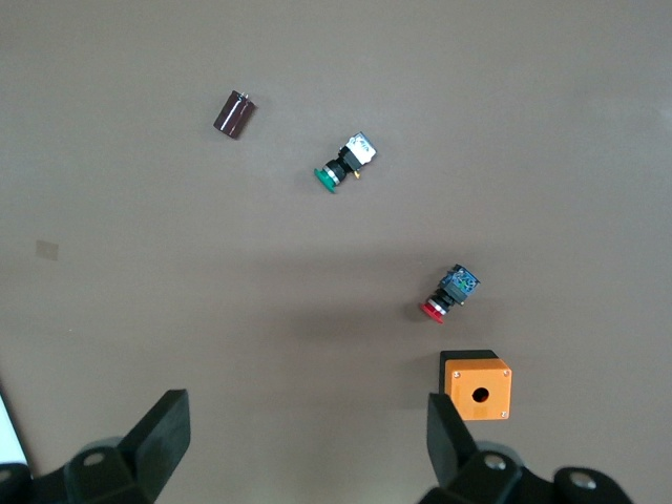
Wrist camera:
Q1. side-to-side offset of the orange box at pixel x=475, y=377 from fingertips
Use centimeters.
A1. My estimate is 18.9 cm to the right.

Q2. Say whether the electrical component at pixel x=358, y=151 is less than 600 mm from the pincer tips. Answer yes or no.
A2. Yes

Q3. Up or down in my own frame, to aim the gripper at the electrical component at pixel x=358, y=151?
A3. Move up.

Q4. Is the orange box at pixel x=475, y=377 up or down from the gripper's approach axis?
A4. Go down.

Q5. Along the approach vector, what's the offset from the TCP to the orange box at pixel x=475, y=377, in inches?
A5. Around 13.4 in forward.

